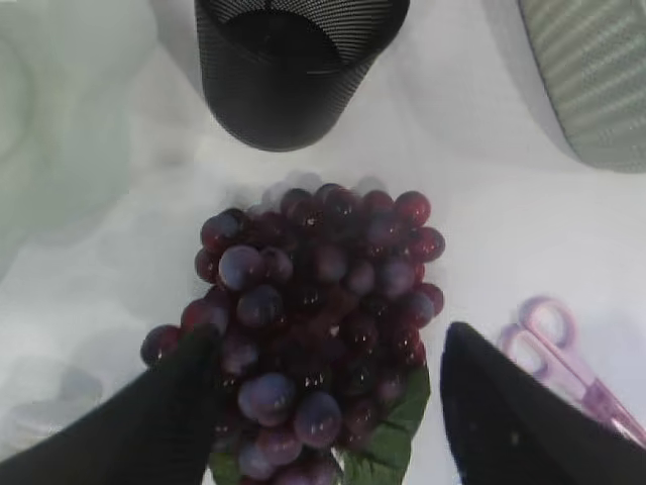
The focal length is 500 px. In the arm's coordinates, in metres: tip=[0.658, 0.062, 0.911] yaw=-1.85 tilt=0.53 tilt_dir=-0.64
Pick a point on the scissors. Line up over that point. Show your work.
Scissors: at (563, 373)
Going straight down, the gripper lands at: (287, 329)
Offset right in the picture ~ 0.166 m
Offset up in the picture ~ -0.030 m
Picture right, in the arm's axes = (cos(yaw), sin(yaw)) = (cos(-1.85), sin(-1.85)) = (-0.276, -0.961)
Picture up, in the arm's axes = (-sin(yaw), cos(yaw)) = (0.961, -0.276)
Move = offset right * picture right + offset up * picture up = 0.166 * (-0.276, -0.961) + (-0.030) * (0.961, -0.276) = (-0.075, -0.151) m
Target = tip + move = (0.658, 0.062) + (-0.075, -0.151) = (0.583, -0.089) m
Distance to move = sqrt((-0.075)**2 + (-0.151)**2) = 0.169 m
Lined up to begin with (within 0.02 m)? 0.169 >= 0.02, so no
